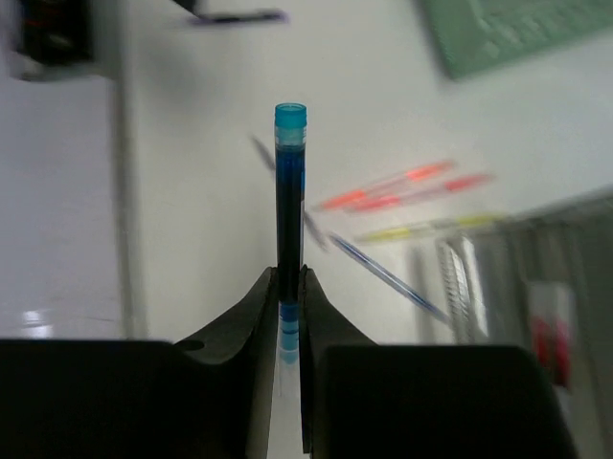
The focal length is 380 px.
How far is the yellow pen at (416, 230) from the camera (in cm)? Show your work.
Actual span ~ 14.7 cm
Endpoints: (356, 240), (501, 216)
Span in pixels = sqrt((501 - 356)**2 + (240 - 216)**2) = 147 px
Depth = focal length * actual span / span in pixels = 380 * 14.7 / 147 = 38.0 cm
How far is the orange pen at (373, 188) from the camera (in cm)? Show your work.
Actual span ~ 15.0 cm
Endpoints: (316, 208), (454, 162)
Span in pixels = sqrt((454 - 316)**2 + (208 - 162)**2) = 145 px
Depth = focal length * actual span / span in pixels = 380 * 15.0 / 145 = 39.3 cm
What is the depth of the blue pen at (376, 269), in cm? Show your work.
Actual span ~ 14.6 cm
Endpoints: (330, 235), (447, 321)
Span in pixels = sqrt((447 - 330)**2 + (321 - 235)**2) = 145 px
Depth = focal length * actual span / span in pixels = 380 * 14.6 / 145 = 38.3 cm
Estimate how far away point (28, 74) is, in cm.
45.1
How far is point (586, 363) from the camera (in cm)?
27.4
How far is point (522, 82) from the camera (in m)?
0.385
